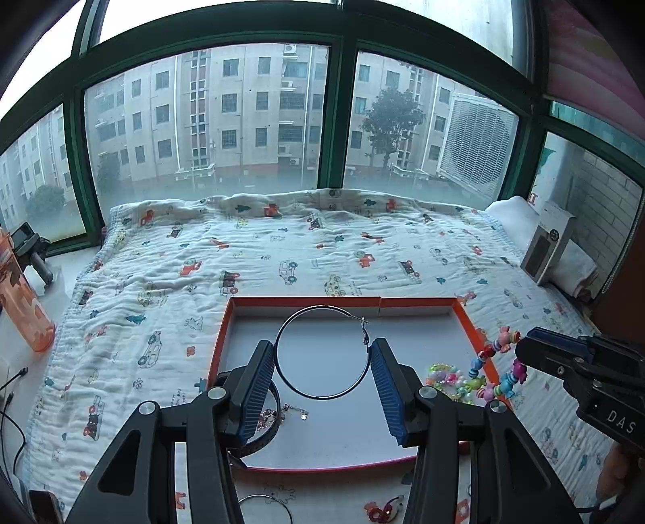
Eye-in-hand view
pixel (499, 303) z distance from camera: 0.359 meters
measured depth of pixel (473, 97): 0.437 meters
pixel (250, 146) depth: 0.458 meters
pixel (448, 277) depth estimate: 0.404 meters
